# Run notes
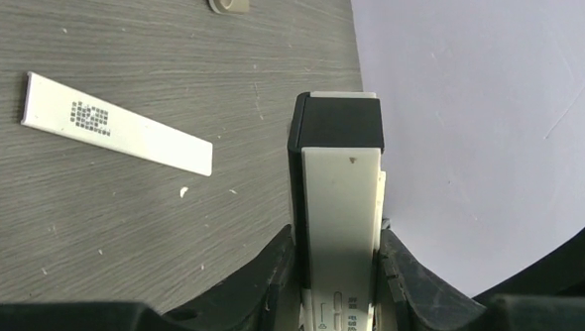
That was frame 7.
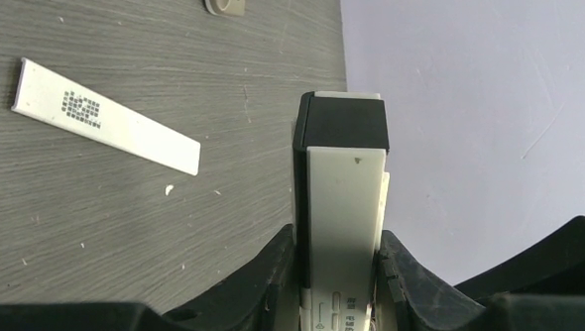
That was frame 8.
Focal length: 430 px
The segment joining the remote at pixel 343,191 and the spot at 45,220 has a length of 204 millimetres.
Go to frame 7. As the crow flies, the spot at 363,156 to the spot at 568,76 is 728 millimetres.
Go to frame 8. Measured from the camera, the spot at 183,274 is 347 millimetres away.
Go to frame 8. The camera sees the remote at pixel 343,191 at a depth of 106 millimetres.
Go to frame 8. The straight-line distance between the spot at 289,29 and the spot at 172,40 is 241 millimetres.
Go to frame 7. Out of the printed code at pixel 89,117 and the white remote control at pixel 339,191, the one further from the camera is the printed code.
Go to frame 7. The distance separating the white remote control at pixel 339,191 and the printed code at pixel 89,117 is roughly 214 millimetres.
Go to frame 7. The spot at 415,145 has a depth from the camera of 778 millimetres.
